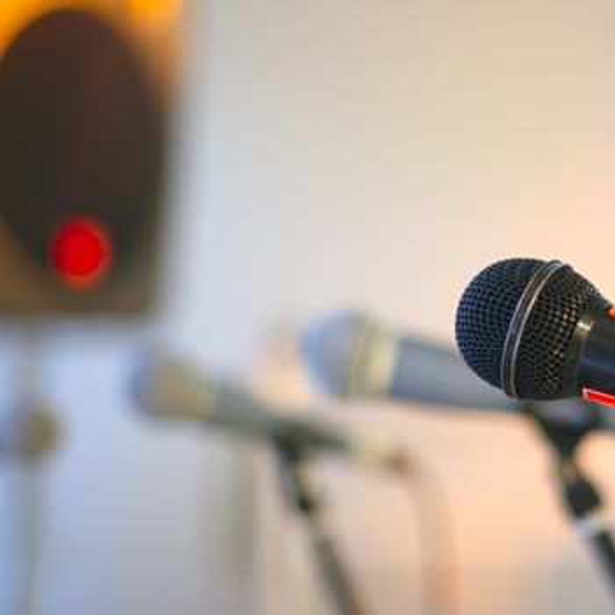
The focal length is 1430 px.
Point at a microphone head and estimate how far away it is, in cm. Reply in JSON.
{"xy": [522, 324], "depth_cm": 53.2}
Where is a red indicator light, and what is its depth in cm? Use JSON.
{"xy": [81, 253], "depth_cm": 100.9}
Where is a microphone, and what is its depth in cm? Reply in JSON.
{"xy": [450, 382], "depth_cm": 69.7}
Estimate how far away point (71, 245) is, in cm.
100.0
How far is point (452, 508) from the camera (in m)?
1.220
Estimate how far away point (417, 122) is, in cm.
126.2
